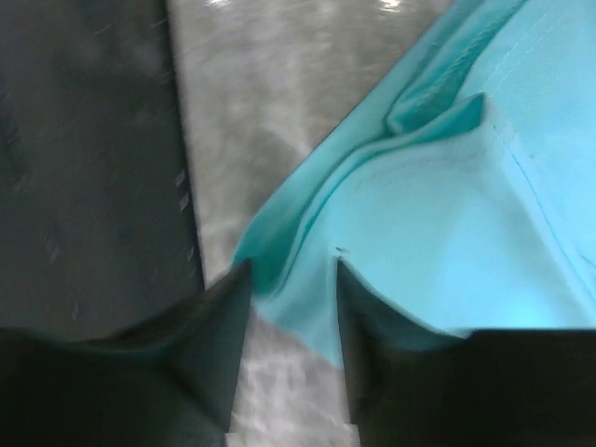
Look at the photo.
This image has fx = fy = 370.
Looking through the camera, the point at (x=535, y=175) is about 14.6 cm away.
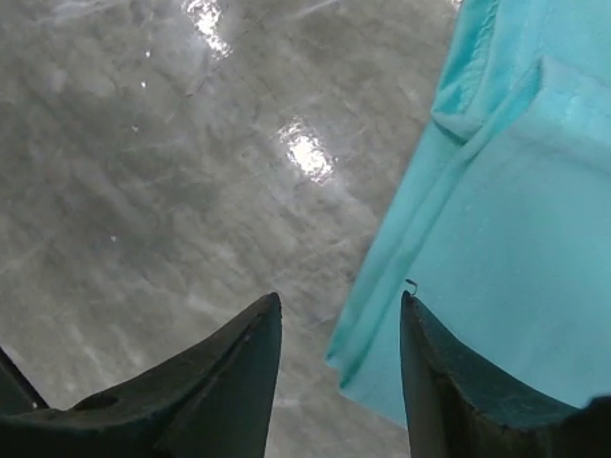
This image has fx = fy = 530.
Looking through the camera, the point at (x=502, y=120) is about 14.1 cm away.
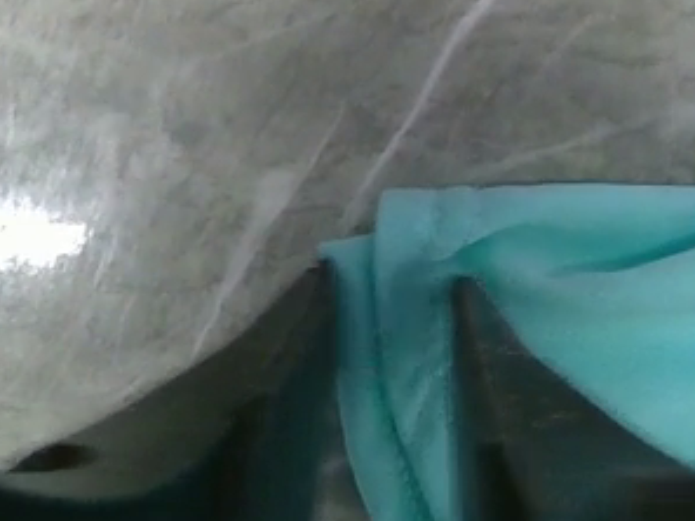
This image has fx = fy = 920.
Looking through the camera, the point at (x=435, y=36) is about 14.7 cm away.
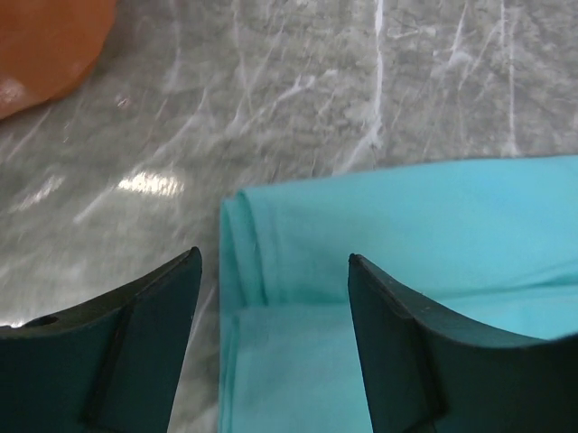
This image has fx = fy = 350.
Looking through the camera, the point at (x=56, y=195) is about 17.5 cm away.
